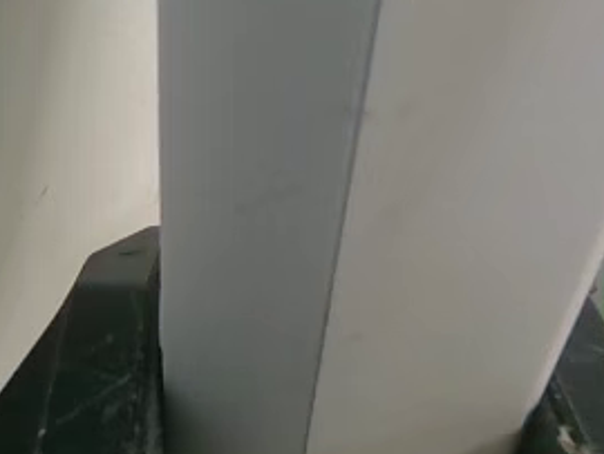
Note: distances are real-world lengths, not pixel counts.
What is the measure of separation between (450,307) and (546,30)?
1.9 cm

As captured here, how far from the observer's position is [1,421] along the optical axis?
62 millimetres

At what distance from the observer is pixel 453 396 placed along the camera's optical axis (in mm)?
63

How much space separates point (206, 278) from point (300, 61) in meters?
0.016

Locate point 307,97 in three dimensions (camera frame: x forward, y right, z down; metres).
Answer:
(0.051, 0.000, -0.008)

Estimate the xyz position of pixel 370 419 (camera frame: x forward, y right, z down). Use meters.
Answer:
(0.063, 0.005, 0.013)

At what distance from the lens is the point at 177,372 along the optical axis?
6.4 cm

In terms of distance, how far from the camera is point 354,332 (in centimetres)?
5.8

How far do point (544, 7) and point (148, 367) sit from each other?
0.038 metres

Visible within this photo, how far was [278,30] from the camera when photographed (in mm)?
50

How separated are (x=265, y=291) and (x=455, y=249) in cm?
1.2

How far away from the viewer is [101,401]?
6.2 cm

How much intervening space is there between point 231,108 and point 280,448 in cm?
2.6

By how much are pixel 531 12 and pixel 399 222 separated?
14 millimetres

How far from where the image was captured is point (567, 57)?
5.2 cm

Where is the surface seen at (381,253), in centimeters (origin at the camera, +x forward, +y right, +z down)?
(5.5, 0.5, 0.2)

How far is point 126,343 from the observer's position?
67 millimetres

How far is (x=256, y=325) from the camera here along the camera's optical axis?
0.059 metres
